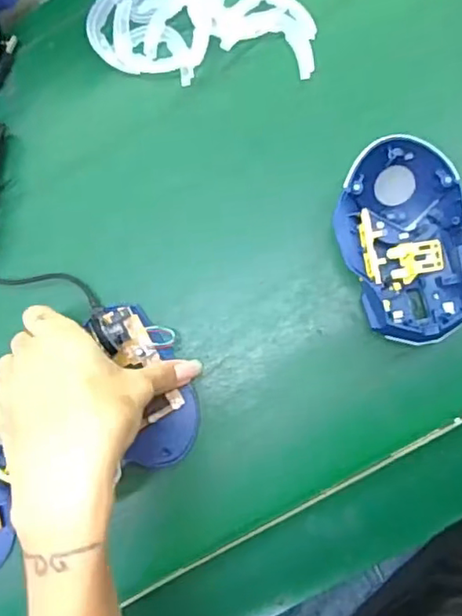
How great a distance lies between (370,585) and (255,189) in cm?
29.7

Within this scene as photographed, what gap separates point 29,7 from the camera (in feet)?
1.45

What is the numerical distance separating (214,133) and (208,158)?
0.70 inches

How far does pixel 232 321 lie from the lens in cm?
41.3

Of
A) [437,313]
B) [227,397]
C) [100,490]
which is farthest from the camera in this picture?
[227,397]

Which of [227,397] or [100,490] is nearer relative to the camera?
[100,490]

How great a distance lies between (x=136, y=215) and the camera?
43.2 cm

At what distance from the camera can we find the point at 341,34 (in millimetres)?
404

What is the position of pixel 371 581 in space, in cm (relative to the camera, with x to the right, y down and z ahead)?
(10.2, 19.9, 43.3)

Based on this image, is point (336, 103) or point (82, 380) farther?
point (336, 103)

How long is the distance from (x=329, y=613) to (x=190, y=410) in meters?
0.18

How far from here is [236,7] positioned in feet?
1.35

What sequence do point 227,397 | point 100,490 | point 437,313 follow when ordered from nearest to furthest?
point 100,490
point 437,313
point 227,397

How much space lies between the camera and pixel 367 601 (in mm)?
431

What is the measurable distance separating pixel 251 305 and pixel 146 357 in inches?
3.14

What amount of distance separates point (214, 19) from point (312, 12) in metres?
0.07

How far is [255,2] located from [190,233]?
161mm

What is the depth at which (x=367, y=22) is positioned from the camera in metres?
0.40

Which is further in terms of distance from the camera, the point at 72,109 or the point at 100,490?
the point at 72,109

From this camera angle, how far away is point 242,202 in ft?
1.38

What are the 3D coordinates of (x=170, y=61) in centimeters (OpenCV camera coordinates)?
(-4.2, -17.2, 42.0)

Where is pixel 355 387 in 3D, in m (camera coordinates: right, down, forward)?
(0.081, 0.052, 0.389)

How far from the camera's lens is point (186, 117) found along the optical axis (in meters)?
0.42
